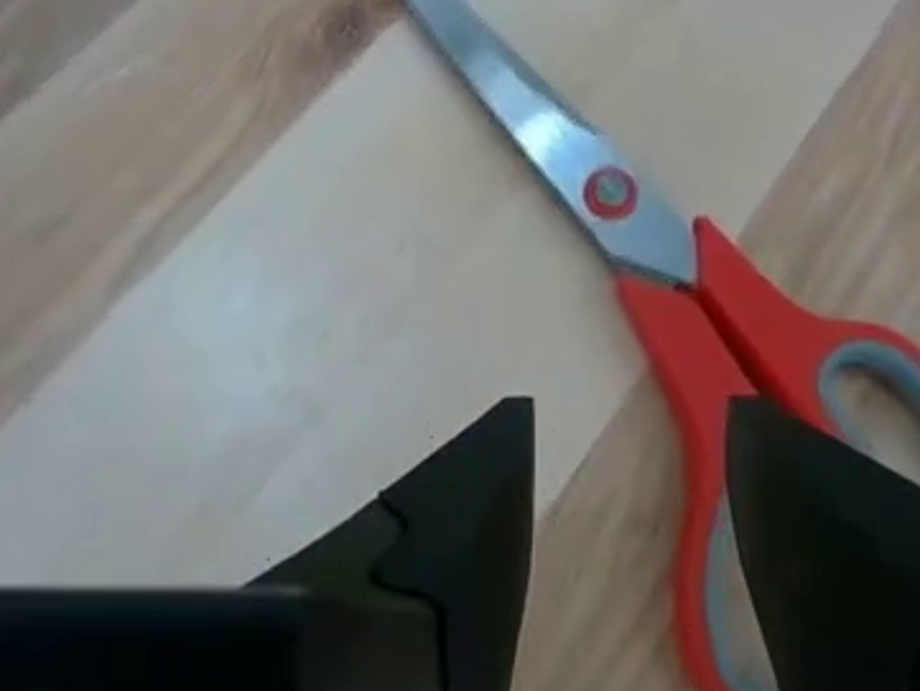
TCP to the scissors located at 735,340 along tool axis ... 0.06 m
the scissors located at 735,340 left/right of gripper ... right
